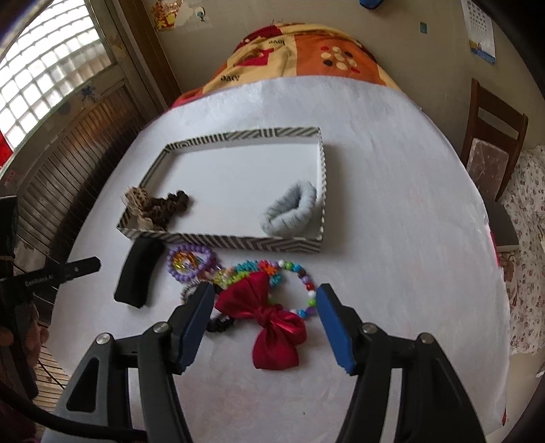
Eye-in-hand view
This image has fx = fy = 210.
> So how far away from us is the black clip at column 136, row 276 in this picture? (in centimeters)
25.2cm.
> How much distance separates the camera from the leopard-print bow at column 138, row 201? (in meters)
0.304m.
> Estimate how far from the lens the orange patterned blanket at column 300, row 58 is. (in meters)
0.424m.
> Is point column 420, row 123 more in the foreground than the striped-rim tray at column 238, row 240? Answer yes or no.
No.
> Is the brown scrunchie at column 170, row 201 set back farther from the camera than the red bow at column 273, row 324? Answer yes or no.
Yes.
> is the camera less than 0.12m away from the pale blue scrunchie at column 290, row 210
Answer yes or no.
No.
